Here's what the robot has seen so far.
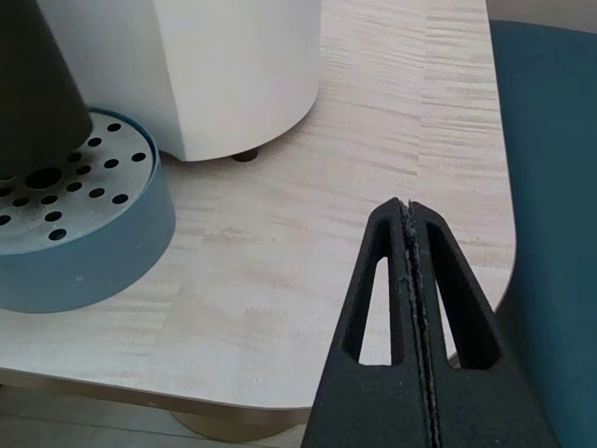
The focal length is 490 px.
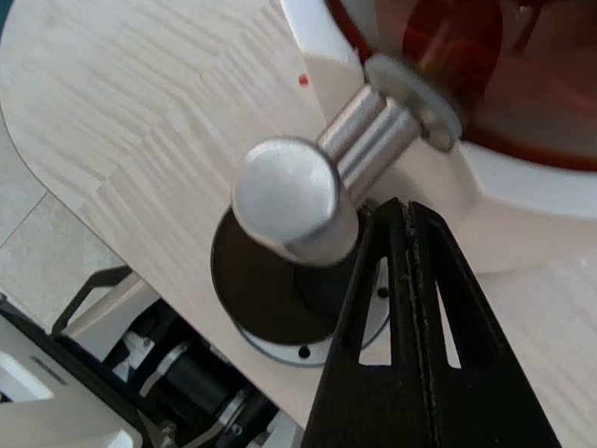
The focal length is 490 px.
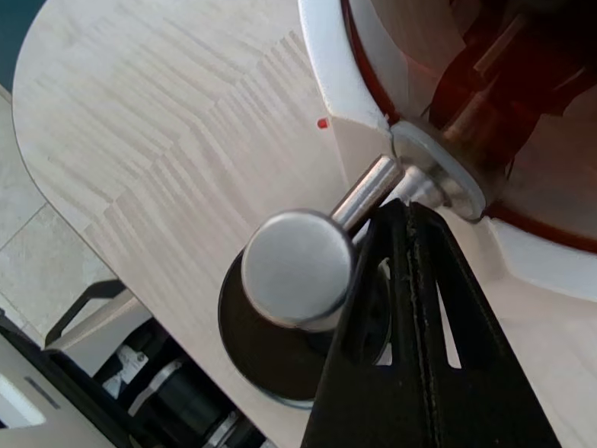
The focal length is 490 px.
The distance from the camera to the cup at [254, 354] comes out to 206 millimetres.
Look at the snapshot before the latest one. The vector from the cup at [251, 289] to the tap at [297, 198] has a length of 125 millimetres.
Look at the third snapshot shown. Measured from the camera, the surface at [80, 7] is 462 millimetres away.
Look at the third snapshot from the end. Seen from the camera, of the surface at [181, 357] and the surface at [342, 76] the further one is the surface at [342, 76].
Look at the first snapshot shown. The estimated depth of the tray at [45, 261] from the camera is 247 millimetres.
